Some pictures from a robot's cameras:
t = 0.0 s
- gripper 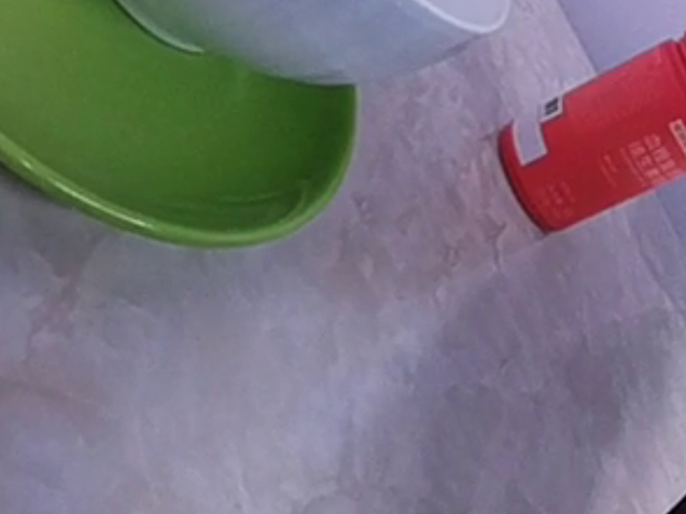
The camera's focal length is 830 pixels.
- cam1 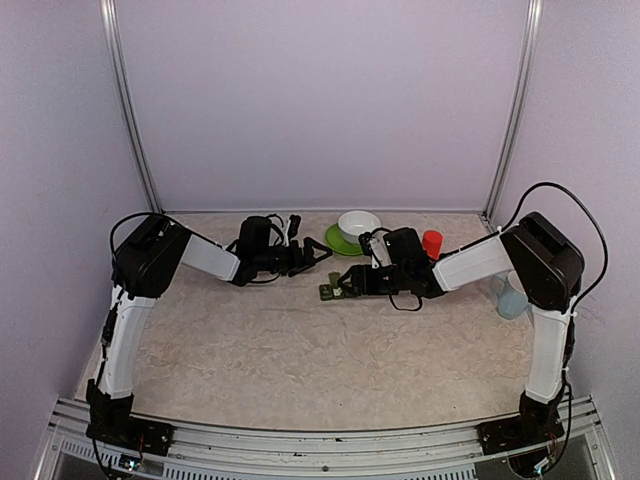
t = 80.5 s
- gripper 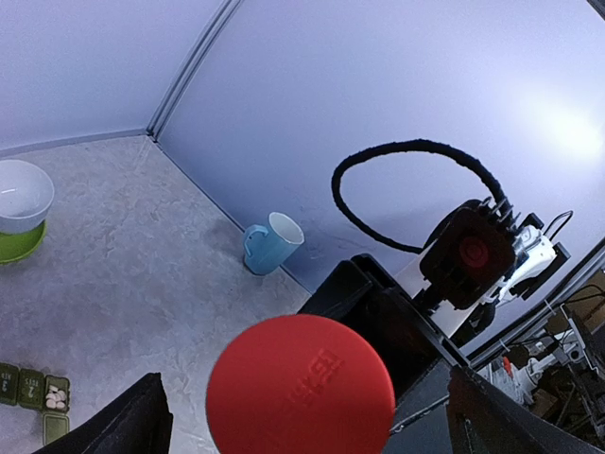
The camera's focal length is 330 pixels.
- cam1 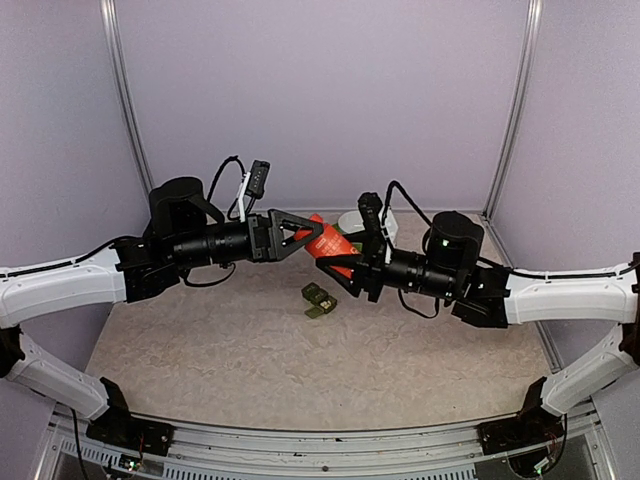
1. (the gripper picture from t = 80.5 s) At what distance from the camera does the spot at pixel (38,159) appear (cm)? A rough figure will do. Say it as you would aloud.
forty-six centimetres
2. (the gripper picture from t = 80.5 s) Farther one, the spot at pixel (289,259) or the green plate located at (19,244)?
the spot at pixel (289,259)
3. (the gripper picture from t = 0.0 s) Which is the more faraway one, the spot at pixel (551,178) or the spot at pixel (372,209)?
the spot at pixel (551,178)
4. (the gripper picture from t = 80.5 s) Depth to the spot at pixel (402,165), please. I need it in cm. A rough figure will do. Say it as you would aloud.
sixty-six centimetres
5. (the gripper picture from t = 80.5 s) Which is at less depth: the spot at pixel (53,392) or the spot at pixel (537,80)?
the spot at pixel (53,392)
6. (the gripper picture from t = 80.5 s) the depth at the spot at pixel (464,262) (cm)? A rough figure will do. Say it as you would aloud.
fourteen centimetres
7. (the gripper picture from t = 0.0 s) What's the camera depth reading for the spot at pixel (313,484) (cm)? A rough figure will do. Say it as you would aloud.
eighteen centimetres
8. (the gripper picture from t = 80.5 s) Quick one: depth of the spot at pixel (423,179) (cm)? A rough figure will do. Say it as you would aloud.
sixty-five centimetres
